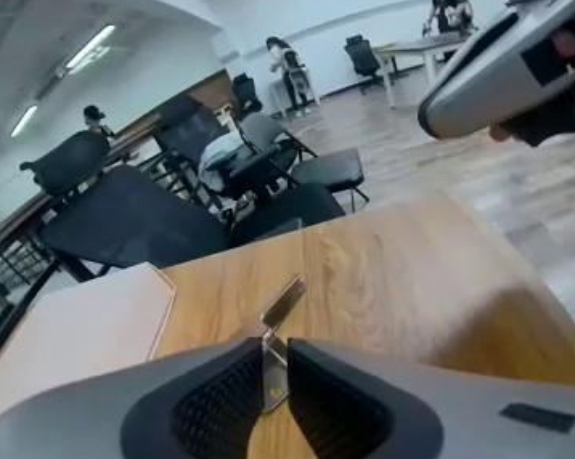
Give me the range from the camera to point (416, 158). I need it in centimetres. 188.4 cm
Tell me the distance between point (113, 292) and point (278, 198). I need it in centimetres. 86.6 cm
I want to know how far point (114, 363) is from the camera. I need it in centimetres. 17.4 cm
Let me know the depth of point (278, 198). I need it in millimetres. 1061 mm
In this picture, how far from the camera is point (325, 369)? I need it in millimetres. 81 mm
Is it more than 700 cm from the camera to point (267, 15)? No
